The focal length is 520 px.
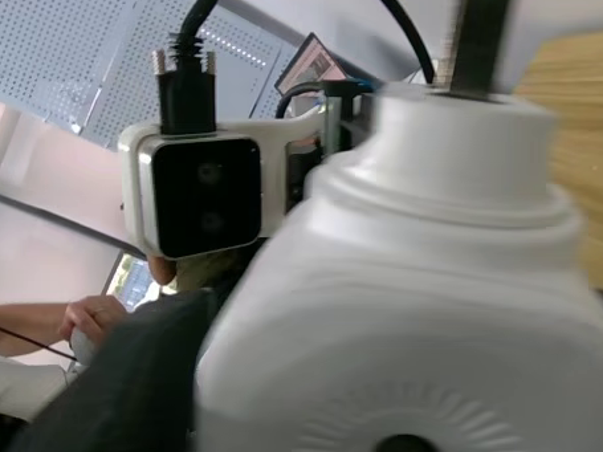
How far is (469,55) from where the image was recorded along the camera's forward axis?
0.070 meters

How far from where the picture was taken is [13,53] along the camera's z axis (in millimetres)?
1157

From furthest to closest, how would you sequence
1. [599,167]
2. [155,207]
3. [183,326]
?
[599,167] → [155,207] → [183,326]

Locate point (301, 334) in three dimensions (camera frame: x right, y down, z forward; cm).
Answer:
(0.0, 1.3, 6.3)

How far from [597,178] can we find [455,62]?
0.427 meters

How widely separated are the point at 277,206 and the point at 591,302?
0.429 feet

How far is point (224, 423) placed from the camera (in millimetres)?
67

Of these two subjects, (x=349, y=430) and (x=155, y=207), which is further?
(x=155, y=207)

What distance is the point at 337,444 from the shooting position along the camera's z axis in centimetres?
6.8

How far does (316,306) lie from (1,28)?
1.320 m

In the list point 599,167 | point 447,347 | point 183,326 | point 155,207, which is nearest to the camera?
point 447,347

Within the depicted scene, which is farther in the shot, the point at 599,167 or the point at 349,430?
the point at 599,167

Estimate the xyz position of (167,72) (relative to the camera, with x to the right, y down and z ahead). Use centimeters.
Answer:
(-4.3, -5.0, 17.3)

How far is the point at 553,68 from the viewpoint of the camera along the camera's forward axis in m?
0.572

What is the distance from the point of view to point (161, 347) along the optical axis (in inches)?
3.00

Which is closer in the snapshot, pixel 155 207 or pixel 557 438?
pixel 557 438

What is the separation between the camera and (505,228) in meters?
0.062

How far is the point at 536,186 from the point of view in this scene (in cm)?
6.4

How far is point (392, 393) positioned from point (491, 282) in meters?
0.019

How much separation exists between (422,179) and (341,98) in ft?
0.456

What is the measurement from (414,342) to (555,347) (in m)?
0.018

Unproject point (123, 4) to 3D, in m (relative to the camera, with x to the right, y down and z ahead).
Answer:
(-0.381, -0.474, 1.150)

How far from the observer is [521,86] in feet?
2.038
